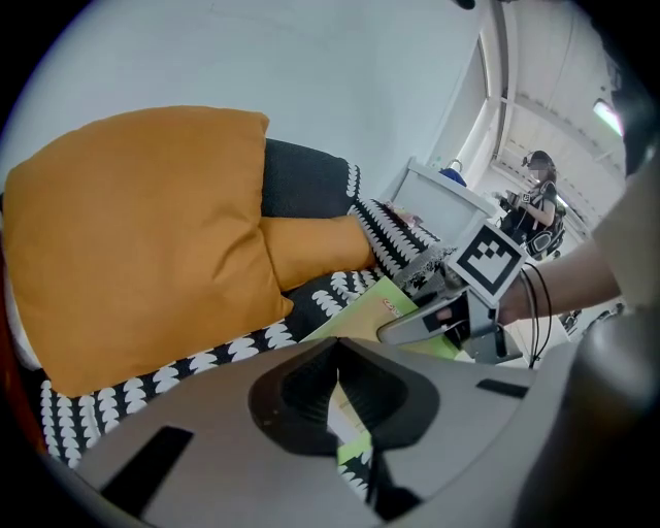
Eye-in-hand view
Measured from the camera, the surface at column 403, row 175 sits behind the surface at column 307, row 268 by 16.1 inches.
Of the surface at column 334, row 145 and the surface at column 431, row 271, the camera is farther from the surface at column 334, row 145.
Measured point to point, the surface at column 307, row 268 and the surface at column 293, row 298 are 2.8 inches apart.
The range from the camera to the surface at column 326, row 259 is 14.3 inches.
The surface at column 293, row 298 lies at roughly 12.4 inches from the camera.
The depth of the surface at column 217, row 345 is 7.5 inches.
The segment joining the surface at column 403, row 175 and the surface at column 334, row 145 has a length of 20.0 inches.
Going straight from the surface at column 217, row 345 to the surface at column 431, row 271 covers 18.6 inches.
